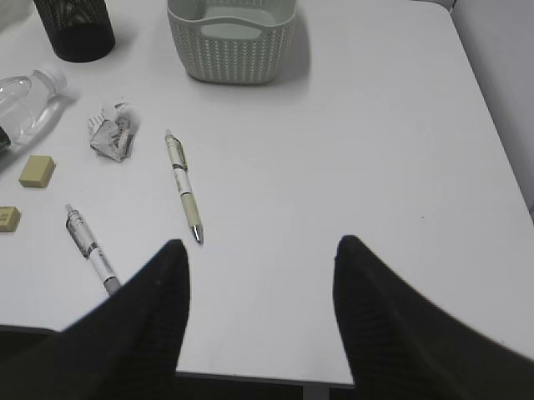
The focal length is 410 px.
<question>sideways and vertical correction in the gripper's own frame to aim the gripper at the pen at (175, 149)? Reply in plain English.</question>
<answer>The in-plane displacement from the gripper axis to the pen at (175, 149) amounts to 8.9 cm to the left and 7.3 cm down.</answer>
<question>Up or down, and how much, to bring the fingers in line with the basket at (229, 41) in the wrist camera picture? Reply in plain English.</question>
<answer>The vertical component of the basket's offset from the gripper axis, in the wrist image, is 3.1 cm up.</answer>
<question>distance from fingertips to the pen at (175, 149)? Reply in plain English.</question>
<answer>Measured at the fingertips, my distance to the pen at (175, 149) is 33.5 cm.</answer>
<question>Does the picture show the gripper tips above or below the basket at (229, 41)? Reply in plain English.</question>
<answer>The gripper tips appear below the basket at (229, 41) in the picture.</answer>
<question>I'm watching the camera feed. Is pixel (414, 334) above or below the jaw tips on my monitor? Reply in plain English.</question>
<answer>In the picture, pixel (414, 334) is below the jaw tips.</answer>
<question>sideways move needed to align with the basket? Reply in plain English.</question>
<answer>Taken left-right from the claw, the basket is located 3.2 cm to the left.</answer>
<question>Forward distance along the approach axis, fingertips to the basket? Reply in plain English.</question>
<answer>Along where the gripper points, the separation between its tips and the basket is 37.3 cm.</answer>
